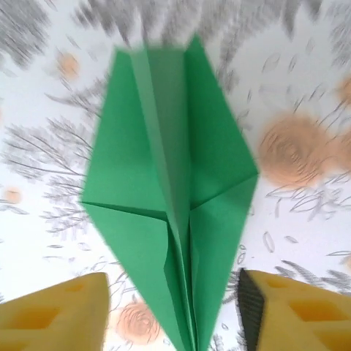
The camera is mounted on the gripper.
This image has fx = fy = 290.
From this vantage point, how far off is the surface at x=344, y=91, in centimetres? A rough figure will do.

18 centimetres.

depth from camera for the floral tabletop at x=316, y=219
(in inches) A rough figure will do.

7 inches.

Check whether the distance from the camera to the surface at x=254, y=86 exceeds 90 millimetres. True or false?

True.

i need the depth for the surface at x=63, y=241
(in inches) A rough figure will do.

7 inches.

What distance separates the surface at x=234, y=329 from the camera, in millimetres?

176 millimetres.

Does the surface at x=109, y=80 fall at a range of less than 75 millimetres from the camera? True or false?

False.

